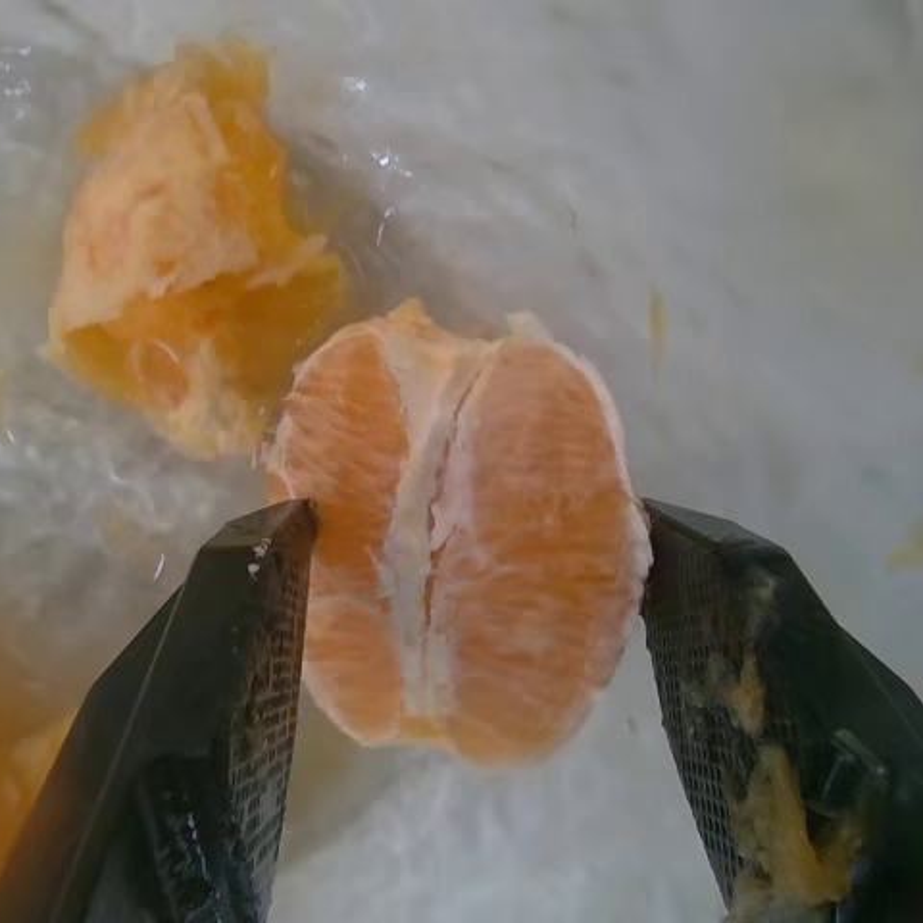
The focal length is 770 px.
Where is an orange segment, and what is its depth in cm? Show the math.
Location: (193, 297)
Edge pixels: (106, 395), (268, 127)
Size in pixels = sqrt((268 - 106)**2 + (395 - 127)**2) = 313 px
Physical size ~ 4.4 cm
Depth = focal length * physical size / size in pixels = 770 * 4.4 / 313 = 10.8 cm
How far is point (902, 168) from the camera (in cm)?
11.1
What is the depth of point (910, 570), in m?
0.119
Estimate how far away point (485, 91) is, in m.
0.111
